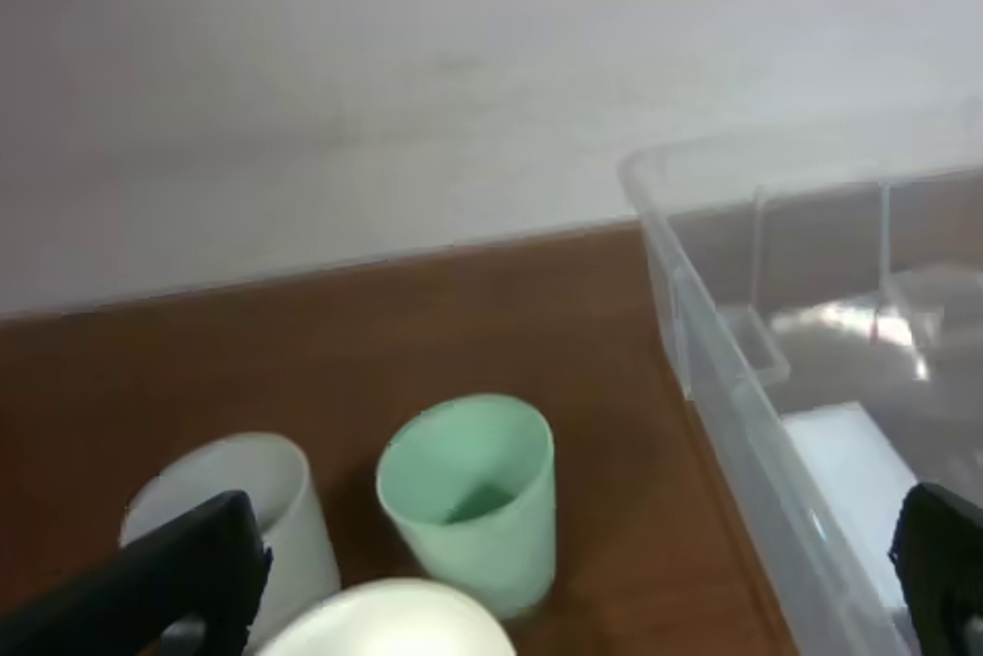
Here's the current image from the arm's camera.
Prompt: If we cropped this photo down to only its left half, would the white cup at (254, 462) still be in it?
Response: yes

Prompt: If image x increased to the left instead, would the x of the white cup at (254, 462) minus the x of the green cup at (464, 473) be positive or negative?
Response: positive

